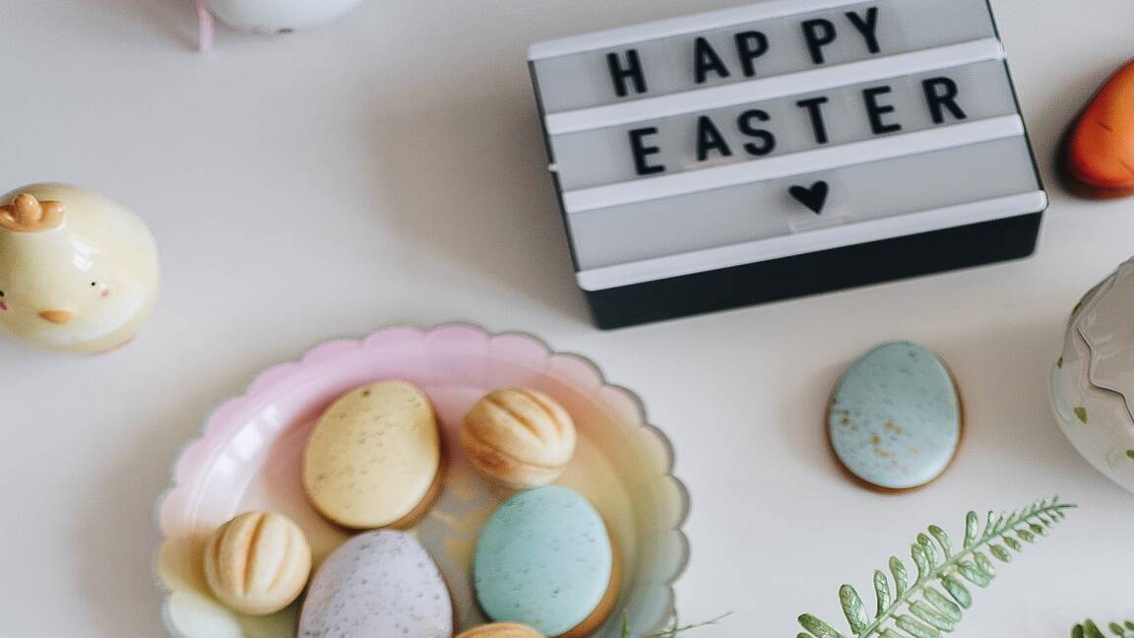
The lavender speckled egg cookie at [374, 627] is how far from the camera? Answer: 61.7 centimetres
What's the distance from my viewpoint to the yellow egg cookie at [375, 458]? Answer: 63.6 centimetres
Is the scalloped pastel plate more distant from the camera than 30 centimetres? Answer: yes
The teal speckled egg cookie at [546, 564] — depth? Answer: 62.2 centimetres
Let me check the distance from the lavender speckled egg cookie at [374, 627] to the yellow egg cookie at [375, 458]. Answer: 6.2 centimetres
